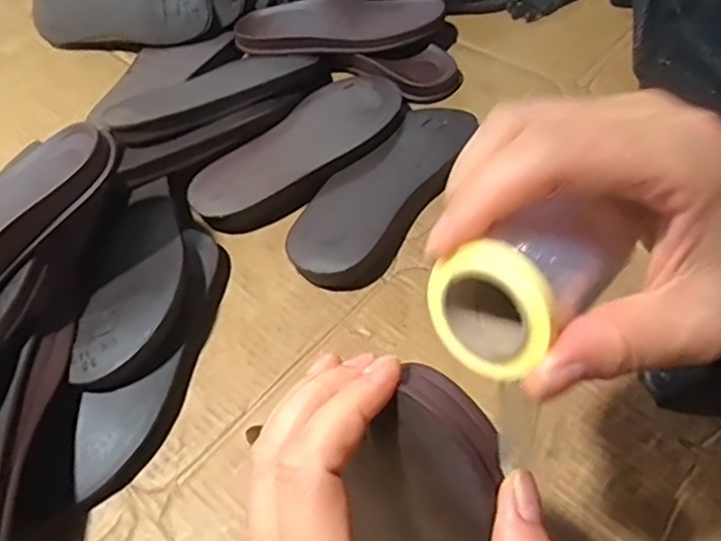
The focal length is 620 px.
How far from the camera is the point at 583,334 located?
0.172 meters

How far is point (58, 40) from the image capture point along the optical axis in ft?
2.163

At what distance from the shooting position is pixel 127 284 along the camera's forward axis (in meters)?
0.426

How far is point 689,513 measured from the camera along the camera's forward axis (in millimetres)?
356

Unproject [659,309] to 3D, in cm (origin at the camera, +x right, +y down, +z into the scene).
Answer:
(8.7, 1.1, 17.9)

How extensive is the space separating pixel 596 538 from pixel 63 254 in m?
0.374

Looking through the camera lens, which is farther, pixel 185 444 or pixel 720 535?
pixel 185 444

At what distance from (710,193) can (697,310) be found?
35 mm

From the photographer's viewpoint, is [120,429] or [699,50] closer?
[120,429]

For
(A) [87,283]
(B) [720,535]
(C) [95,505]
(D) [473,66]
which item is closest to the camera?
(B) [720,535]

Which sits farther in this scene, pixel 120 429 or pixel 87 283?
pixel 87 283

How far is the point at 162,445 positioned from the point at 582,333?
0.308 meters

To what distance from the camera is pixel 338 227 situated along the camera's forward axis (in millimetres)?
460

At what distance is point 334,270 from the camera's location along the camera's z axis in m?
0.435

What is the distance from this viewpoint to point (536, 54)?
0.581m

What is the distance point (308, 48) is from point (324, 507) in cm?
48.7

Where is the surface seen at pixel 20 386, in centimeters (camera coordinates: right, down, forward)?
(-19.7, 6.5, 37.7)

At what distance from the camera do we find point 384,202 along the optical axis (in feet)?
1.528

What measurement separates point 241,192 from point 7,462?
0.757 ft

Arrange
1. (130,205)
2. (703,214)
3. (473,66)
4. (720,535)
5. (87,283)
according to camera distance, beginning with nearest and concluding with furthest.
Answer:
(703,214) → (720,535) → (87,283) → (130,205) → (473,66)

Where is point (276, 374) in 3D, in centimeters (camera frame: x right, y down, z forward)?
(-5.4, 6.6, 42.0)

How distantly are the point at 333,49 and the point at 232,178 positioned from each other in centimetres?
17.7

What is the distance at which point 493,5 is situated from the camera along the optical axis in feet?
2.066
